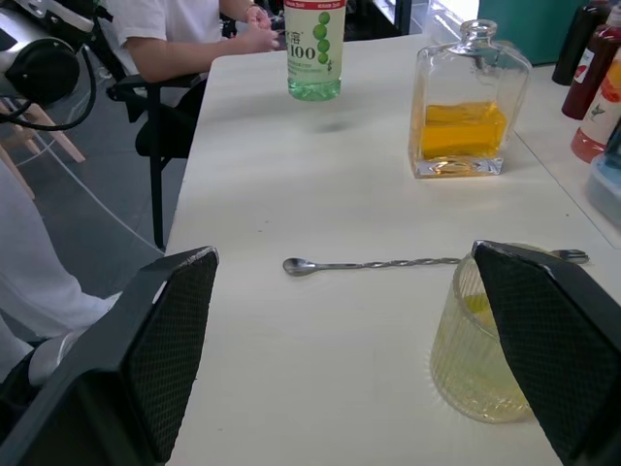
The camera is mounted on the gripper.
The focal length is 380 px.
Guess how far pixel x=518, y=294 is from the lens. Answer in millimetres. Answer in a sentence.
In camera coordinates, pixel x=518, y=294 has a depth of 82 millimetres.
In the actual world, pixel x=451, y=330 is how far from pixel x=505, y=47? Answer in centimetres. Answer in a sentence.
As the crow flies, pixel x=451, y=330 to pixel x=505, y=47 is 26.8 centimetres.
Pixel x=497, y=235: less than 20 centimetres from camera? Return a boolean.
false
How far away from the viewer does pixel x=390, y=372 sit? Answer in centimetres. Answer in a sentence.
From where the picture was taken, pixel x=390, y=372 is about 26.2 centimetres away.
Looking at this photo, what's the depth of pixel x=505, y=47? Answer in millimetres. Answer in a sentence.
Pixel x=505, y=47 appears at a camera distance of 333 millimetres.
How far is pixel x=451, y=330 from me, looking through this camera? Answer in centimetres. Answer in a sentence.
The z-distance from the camera to pixel x=451, y=330 is 20.8 centimetres.
